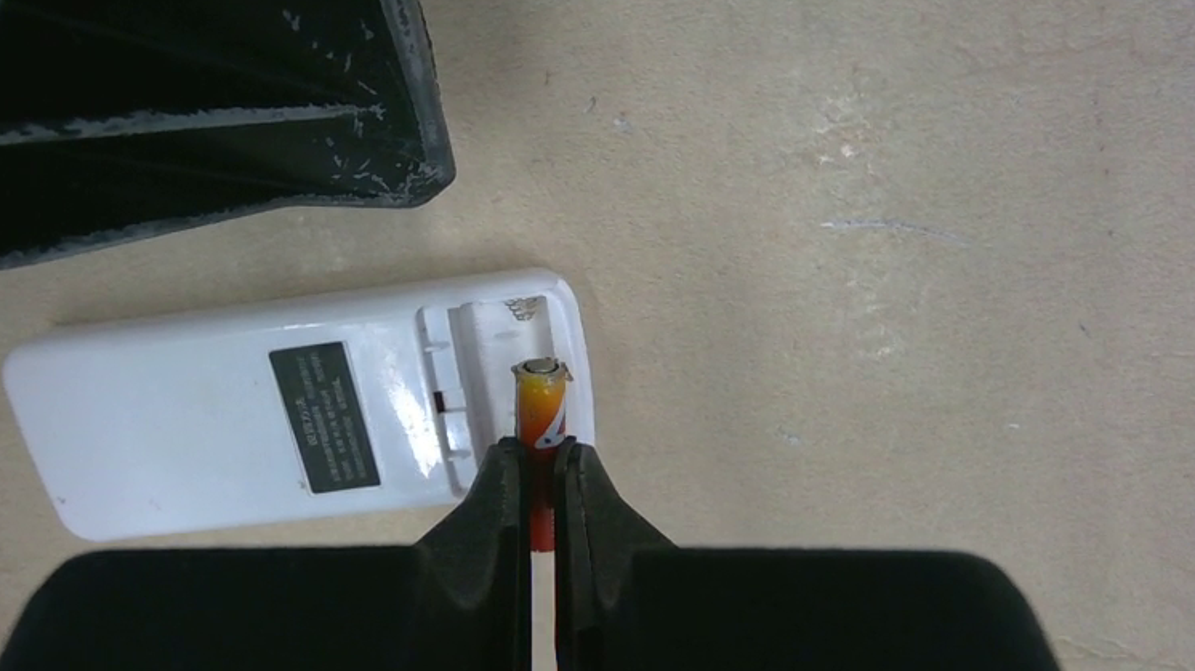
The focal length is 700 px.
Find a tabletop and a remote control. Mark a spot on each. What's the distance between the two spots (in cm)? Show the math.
Tabletop: at (907, 237), depth ~ 16.4 cm
Remote control: at (217, 413), depth ~ 15.8 cm
Gap in the image plane ~ 16.6 cm
Depth gap = 16.4 - 15.8 = 0.6 cm
Straight-line distance = sqrt(gap in the image plane**2 + depth gap**2) = sqrt(16.6**2 + 0.6**2) = 16.6 cm
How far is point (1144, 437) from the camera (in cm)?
18.2
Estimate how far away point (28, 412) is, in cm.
15.8
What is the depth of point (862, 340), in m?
0.172
